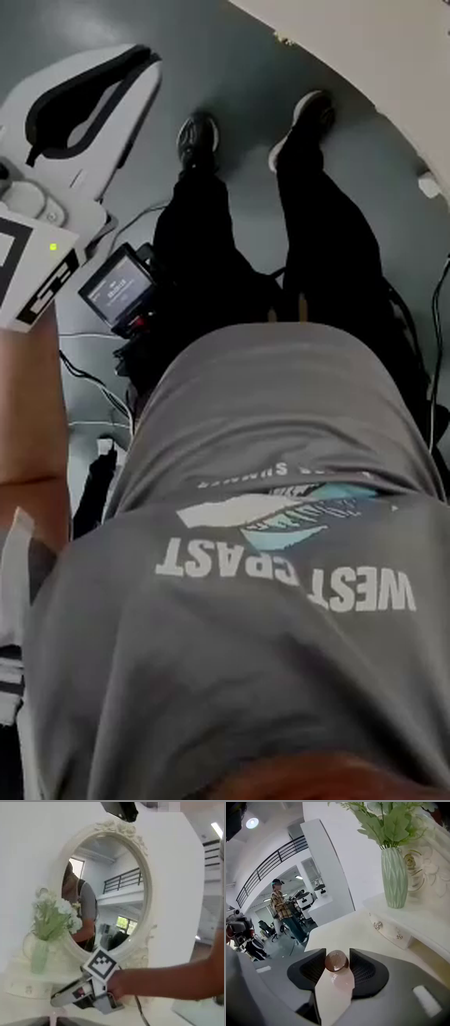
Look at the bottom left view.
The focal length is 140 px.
> what is distance of point (14,880) to the camera
Use centimetres.
~46.5 centimeters
> In terms of distance from the camera, does point (159,963) exceed point (48,901)?
yes
> Tell me how far into the scene point (75,951) sits, measured from the camera. Use centimetres.
~55.3 centimeters
> If I'm looking through this camera, how far away is point (53,929)? Use centimetres.
~44.9 centimeters
> Let me know whether point (145,830) is farther from the camera than 66 centimeters.
yes
> How much distance separates the camera from point (59,962)? Use centimetres.
~51.6 centimeters
